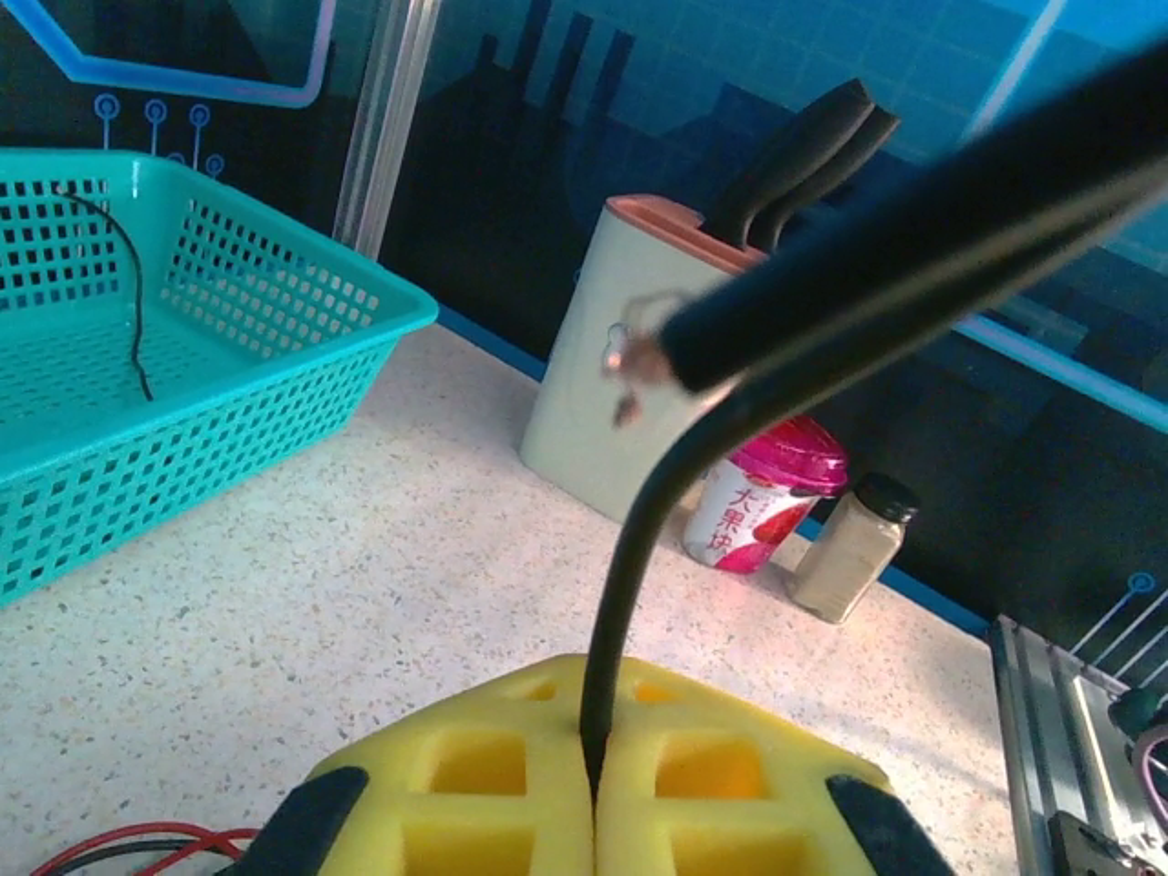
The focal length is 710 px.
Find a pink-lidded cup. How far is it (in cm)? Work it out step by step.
Location: (760, 491)
Opposite edges: (695, 558), (826, 431)
Size in the image = √((826 - 695)² + (558 - 431)²) = 182 px
Physical size ≈ 12.9 cm
Depth = focal length · physical size / size in the image = 710 · 12.9 / 182 = 50.3 cm
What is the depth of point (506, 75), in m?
0.657
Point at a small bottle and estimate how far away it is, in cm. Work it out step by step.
Location: (862, 537)
Opposite edges: (810, 612), (897, 481)
Size in the image = √((897 - 810)² + (612 - 481)²) = 157 px
Physical size ≈ 11.2 cm
Depth = focal length · physical size / size in the image = 710 · 11.2 / 157 = 50.6 cm
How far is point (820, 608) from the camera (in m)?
0.513
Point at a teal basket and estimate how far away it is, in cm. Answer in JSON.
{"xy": [274, 327], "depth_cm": 49.9}
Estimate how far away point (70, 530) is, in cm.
29.2
